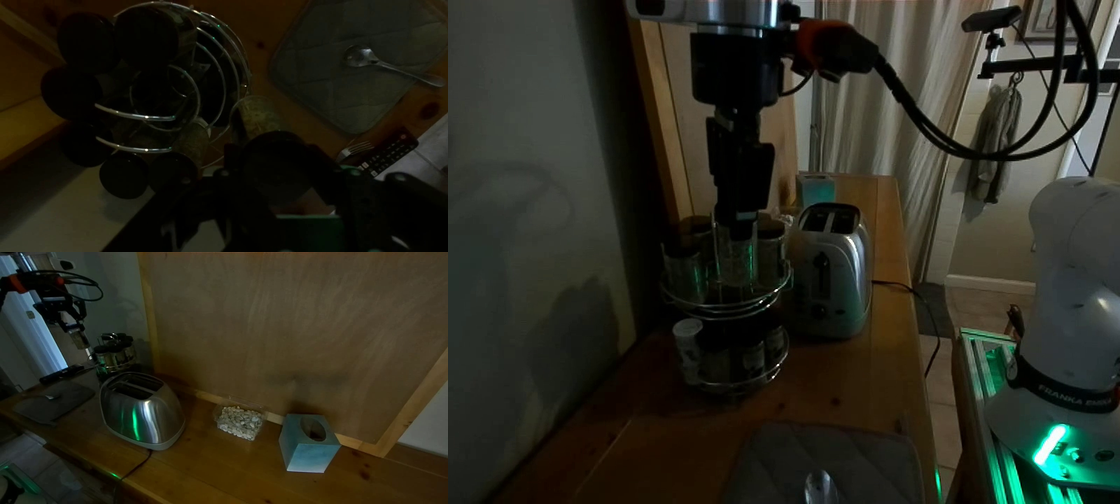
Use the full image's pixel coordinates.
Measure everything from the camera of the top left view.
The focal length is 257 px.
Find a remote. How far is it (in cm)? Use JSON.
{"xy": [388, 152], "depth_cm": 43.2}
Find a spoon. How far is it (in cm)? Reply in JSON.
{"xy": [360, 57], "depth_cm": 37.2}
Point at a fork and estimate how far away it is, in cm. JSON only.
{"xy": [355, 149], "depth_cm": 45.2}
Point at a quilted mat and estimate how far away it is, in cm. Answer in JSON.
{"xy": [350, 77], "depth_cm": 40.0}
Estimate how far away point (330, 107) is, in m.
0.42
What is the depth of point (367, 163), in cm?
44.3
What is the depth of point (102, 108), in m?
0.19
